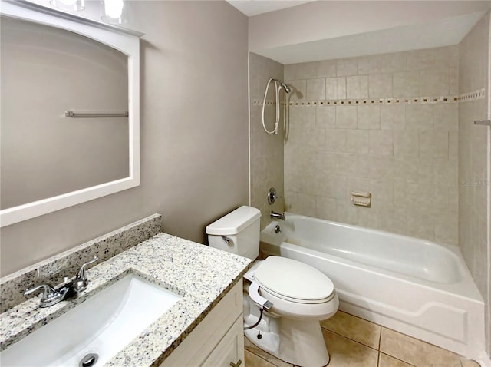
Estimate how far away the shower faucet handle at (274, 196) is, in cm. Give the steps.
Opposite edges: (271, 187), (279, 198)
Real size ≈ 13.9 cm
Apparent size = √((279 - 271)² + (198 - 187)²) = 14 px
Focal length ≈ 270 px
Depth = focal length × real size / apparent size = 270 × 13.9 / 14 = 268.1 cm
